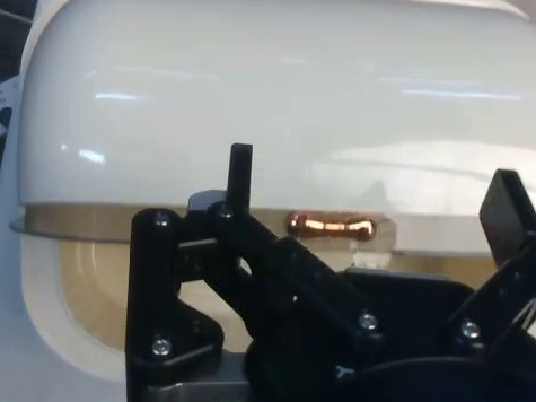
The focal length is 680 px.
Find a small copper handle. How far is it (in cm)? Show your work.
Position in the image: (304, 225)
Endpoints: (285, 224), (377, 228)
Size in the image = sqrt((377 - 285)^2 + (228 - 224)^2) = 92 px
True size ≈ 4.4 cm
Distance = focal length * true size / size in the image = 680 * 4.4 / 92 = 32.5 cm
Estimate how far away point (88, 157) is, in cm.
33.0
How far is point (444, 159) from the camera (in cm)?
34.4
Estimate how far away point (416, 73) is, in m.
0.349
